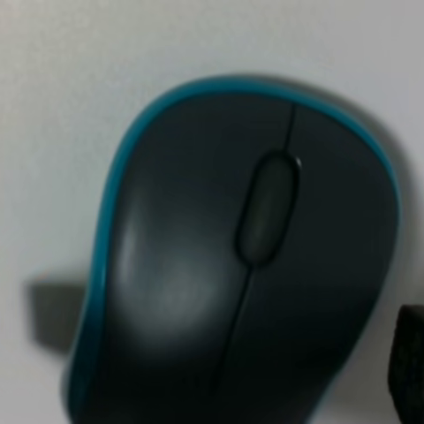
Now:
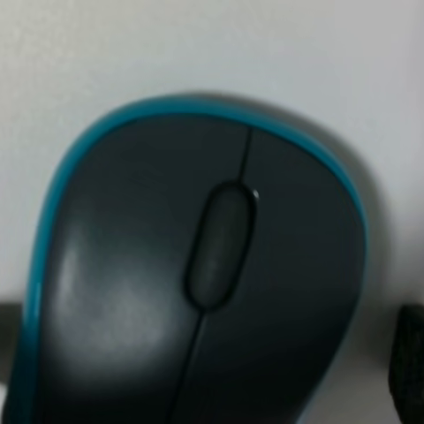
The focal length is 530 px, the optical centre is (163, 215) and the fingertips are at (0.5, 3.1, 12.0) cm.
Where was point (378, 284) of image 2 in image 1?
[403, 273]
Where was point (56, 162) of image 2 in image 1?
[116, 140]
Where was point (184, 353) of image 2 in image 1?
[233, 311]
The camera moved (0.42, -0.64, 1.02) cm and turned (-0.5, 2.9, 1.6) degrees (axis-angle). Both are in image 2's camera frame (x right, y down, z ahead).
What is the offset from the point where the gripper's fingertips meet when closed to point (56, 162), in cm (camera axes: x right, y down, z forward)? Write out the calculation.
Match in image 1: (116, 140)
Lens distortion: small
Without the rotation = (116, 140) rotated by (0.5, -2.9, -1.6) degrees = (87, 137)
Disparity in x = 87 − 56 = 31 px
Pixels from centre = 87 − 163 = -76 px
Depth = (focal length × move right − pixels from centre × move ahead) ÷ disparity = (530 × 0.42 − (-76) × 1.02) ÷ 31 = (222.6 − (-77.52)) ÷ 31 = 300.12 ÷ 31 = 9.7 cm
Right of the camera = (x − centre x) × depth ÷ focal length = (56 − 163) × 9.7 ÷ 530 = -2.0 cm
Down from the camera = (y − centre y) × depth ÷ focal length = (162 − 215) × 9.7 ÷ 530 = -1.0 cm
Offset = (right, down, depth) − fingertips = (-2.0, -1.0, 9.7) − (0.5, 3.1, 12.0) = (-2.5, -4.1, -2.3) cm
Between the fingers? no
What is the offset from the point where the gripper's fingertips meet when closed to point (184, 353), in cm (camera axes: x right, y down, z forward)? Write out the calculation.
Match in image 1: (233, 311)
Lens distortion: small
Without the rotation = (233, 311) rotated by (0.5, -2.9, -1.6) degrees = (208, 304)
Disparity in y = 304 − 353 = -49 px
Pixels from centre = 304 − 215 = 89 px
Depth = (focal length × move down − pixels from centre × move ahead) ÷ disparity = (530 × (-0.64) − 89 × 1.02) ÷ (-49) = (-339.2 − 90.78) ÷ (-49) = -429.98 ÷ (-49) = 8.8 cm
Right of the camera = (x − centre x) × depth ÷ focal length = (184 − 163) × 8.8 ÷ 530 = 0.3 cm
Down from the camera = (y − centre y) × depth ÷ focal length = (353 − 215) × 8.8 ÷ 530 = 2.3 cm
Offset = (right, down, depth) − fingertips = (0.3, 2.3, 8.8) − (0.5, 3.1, 12.0) = (-0.2, -0.8, -3.2) cm
Between the fingers? no
